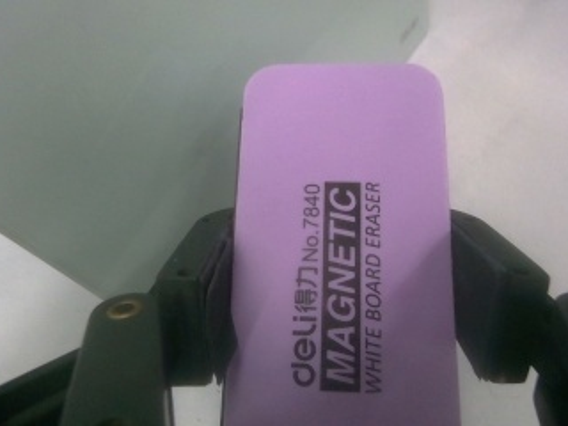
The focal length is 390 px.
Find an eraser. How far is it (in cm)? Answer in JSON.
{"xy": [343, 361], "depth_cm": 7.9}
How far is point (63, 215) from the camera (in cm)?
9.5
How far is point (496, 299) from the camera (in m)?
0.07
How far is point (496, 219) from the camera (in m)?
0.17
